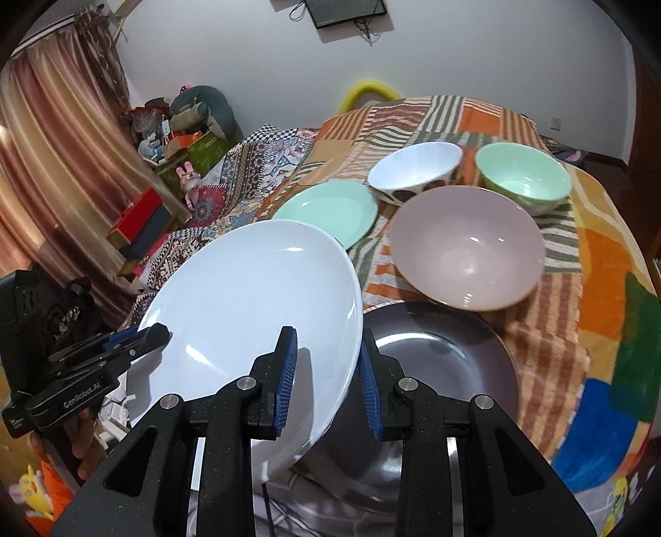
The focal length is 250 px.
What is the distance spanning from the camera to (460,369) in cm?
18.5

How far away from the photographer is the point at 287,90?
1.284 metres

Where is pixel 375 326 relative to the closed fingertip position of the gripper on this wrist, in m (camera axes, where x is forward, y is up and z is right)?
(0.105, -0.012, 0.048)

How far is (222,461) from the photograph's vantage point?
0.044m

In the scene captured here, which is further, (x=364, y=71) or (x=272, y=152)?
(x=364, y=71)

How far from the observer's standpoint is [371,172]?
0.360 metres

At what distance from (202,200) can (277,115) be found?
0.932 meters

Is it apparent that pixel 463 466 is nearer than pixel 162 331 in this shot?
Yes

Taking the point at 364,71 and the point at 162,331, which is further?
the point at 364,71

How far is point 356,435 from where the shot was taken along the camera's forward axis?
0.610 ft

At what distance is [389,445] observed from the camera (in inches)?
6.77

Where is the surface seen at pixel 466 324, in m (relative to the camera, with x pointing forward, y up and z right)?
(0.198, -0.044, 0.126)

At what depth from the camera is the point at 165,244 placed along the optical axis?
0.787 metres

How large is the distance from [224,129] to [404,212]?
63.06 inches

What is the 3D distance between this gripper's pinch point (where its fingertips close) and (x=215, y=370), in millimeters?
74

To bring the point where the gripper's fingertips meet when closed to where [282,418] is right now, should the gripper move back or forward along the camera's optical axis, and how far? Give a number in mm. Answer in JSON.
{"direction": "back", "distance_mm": 59}

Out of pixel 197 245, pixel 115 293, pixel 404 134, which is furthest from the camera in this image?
pixel 115 293

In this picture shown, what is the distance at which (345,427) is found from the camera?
193mm

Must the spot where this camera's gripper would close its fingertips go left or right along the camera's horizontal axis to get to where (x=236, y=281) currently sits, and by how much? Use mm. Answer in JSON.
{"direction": "left", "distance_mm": 60}

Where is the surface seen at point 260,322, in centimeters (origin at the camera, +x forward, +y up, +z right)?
(14.7, -2.9, -3.8)

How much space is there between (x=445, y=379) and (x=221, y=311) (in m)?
0.186

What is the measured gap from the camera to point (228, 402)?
65 mm

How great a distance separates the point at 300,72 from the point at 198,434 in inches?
66.11

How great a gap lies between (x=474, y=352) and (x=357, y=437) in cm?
12.4

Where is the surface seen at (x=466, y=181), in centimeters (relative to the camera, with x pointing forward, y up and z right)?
(30.5, 13.3, 20.3)

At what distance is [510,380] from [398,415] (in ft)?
0.532

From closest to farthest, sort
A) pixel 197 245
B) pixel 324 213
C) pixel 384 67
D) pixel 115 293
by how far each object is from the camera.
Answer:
pixel 324 213, pixel 197 245, pixel 384 67, pixel 115 293
